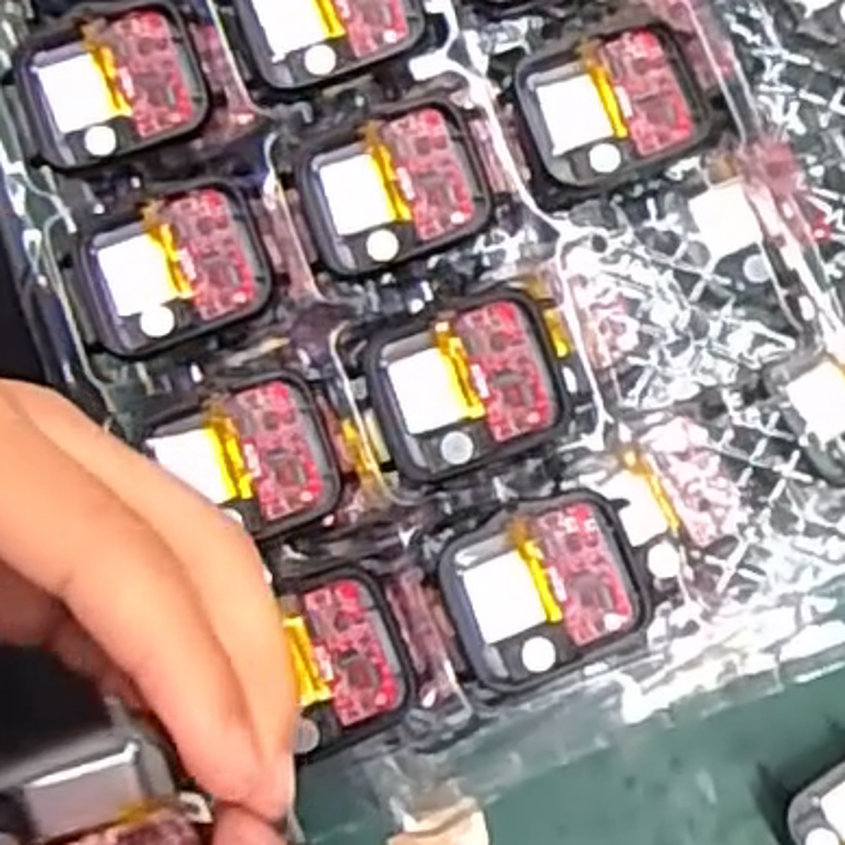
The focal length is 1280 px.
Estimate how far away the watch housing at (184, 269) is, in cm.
30.5
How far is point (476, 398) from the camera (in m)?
0.292
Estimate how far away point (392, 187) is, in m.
0.300
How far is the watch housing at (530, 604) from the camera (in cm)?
28.9
